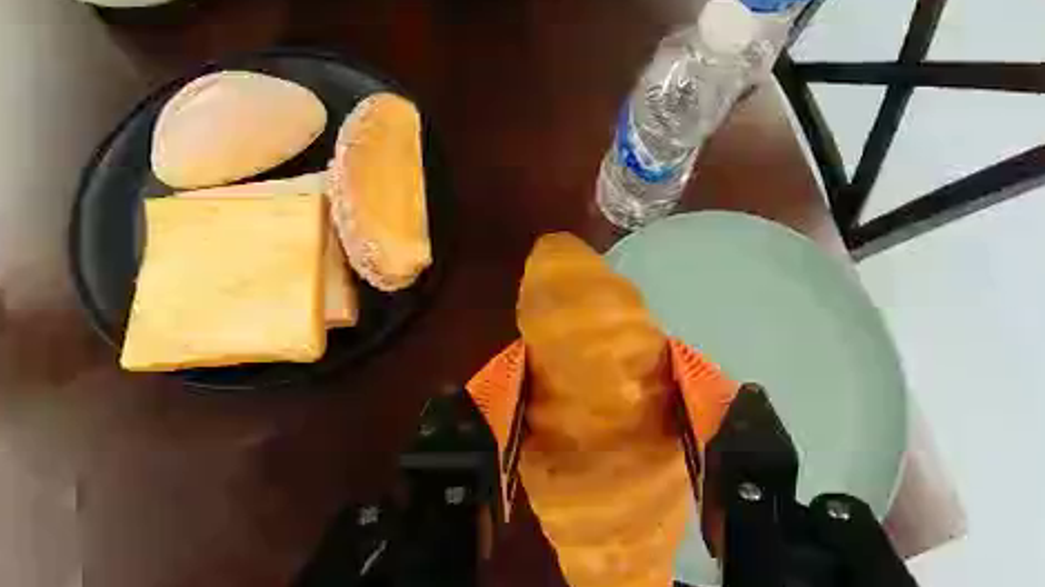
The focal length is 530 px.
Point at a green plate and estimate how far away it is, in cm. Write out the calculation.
Pixel: (801, 350)
Edge pixels: (689, 214), (900, 475)
Size in pixels = sqrt((900 - 689)^2 + (475 - 214)^2) = 336 px
Physical size: about 23.4 cm
Distance = focal length * physical size / size in pixels = 530 * 23.4 / 336 = 36.9 cm
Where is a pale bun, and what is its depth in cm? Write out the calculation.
Pixel: (239, 130)
Edge pixels: (227, 72), (244, 179)
Size in pixels = sqrt((244 - 227)^2 + (179 - 72)^2) = 108 px
Physical size: about 7.2 cm
Distance = focal length * physical size / size in pixels = 530 * 7.2 / 108 = 35.3 cm
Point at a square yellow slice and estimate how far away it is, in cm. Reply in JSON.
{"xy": [225, 283], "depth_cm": 32.8}
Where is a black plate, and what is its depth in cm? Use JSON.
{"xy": [101, 227], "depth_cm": 35.8}
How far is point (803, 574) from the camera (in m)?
0.11
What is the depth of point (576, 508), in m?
0.17
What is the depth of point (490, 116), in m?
0.43
